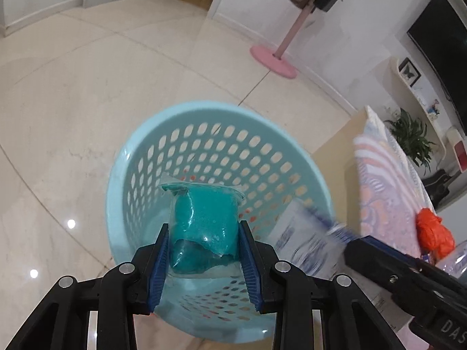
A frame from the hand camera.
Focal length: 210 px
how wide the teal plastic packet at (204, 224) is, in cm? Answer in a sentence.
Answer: For the teal plastic packet at (204, 224), the width is 3.6 cm.
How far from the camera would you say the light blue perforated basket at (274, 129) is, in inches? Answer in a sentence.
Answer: The light blue perforated basket at (274, 129) appears at a camera distance of 10.8 in.
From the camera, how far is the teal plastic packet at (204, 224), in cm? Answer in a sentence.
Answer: The teal plastic packet at (204, 224) appears at a camera distance of 10.4 cm.
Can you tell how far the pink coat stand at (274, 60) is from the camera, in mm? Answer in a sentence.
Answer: Seen from the camera, the pink coat stand at (274, 60) lies at a depth of 1208 mm.
